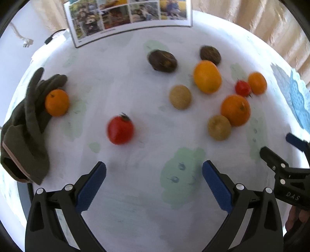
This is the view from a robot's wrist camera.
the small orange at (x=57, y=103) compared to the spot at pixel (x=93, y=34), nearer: The small orange at (x=57, y=103).
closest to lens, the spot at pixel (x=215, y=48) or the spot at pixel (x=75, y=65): The spot at pixel (x=215, y=48).
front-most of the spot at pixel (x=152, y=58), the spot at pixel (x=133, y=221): The spot at pixel (x=133, y=221).
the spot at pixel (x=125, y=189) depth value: 10.5 cm.
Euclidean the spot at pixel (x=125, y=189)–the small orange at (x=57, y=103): 13.8 cm.
